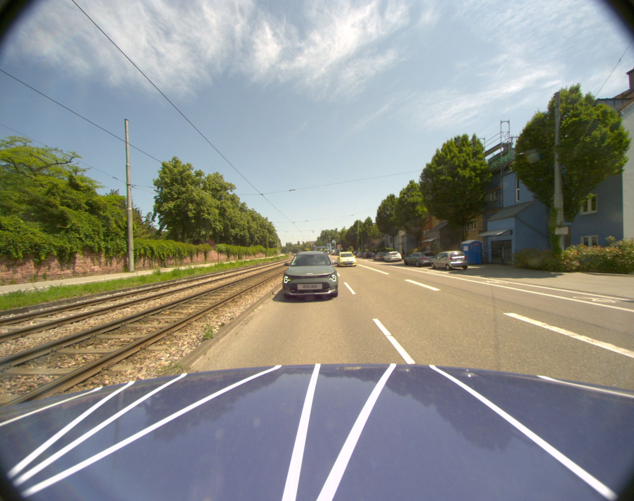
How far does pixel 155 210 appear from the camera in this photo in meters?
37.5

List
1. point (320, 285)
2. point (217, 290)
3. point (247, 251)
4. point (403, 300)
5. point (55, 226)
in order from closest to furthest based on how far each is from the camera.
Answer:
point (320, 285)
point (403, 300)
point (217, 290)
point (55, 226)
point (247, 251)

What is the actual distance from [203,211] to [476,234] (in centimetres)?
3512

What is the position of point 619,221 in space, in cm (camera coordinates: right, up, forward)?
(1799, 186, 1331)

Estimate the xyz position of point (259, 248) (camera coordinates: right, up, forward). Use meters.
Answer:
(-15.93, 1.17, 60.61)

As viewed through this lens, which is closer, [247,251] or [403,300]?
[403,300]

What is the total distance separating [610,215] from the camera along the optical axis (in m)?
13.7

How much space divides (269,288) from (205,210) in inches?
1030

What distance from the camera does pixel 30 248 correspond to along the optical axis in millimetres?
11099

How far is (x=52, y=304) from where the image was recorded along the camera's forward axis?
712 cm

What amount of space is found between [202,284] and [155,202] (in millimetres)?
34233

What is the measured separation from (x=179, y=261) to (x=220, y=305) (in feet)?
69.8

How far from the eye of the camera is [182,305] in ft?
24.1

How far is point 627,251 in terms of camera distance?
12.5m

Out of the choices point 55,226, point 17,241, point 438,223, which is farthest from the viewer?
point 438,223

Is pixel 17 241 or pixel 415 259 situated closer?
pixel 17 241

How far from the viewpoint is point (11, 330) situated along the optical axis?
5.53 metres

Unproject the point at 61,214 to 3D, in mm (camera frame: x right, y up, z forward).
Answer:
(-14354, 2122, 12443)

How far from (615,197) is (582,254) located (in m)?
4.46

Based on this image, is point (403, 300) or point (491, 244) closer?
point (403, 300)

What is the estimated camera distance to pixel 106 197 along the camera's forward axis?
27535 millimetres

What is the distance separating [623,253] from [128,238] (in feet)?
104

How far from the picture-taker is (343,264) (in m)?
22.4
